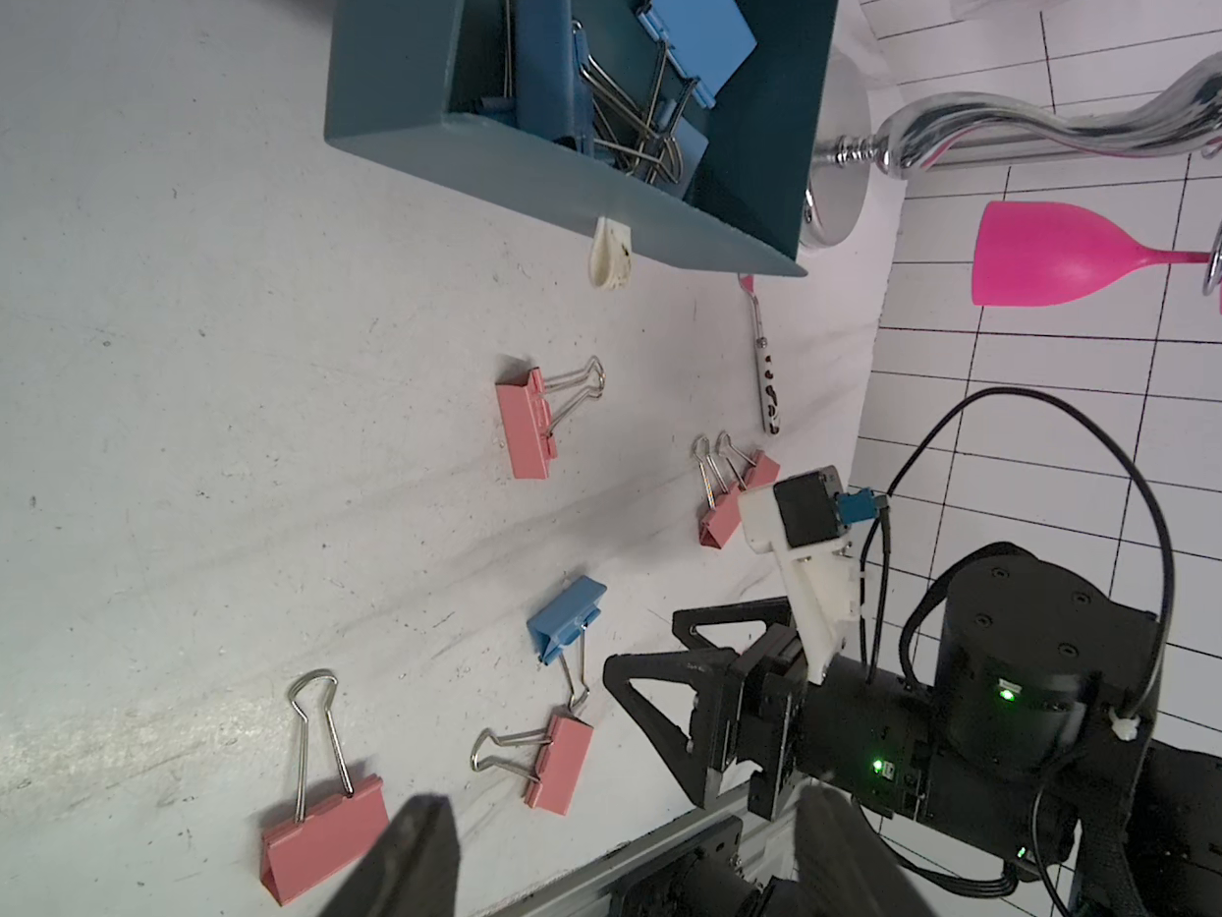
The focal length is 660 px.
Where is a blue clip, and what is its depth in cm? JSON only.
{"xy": [558, 625], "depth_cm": 39.4}
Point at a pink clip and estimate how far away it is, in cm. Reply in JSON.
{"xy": [531, 425], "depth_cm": 34.4}
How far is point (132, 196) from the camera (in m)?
0.212
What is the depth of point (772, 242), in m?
0.286
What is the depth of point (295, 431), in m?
0.264
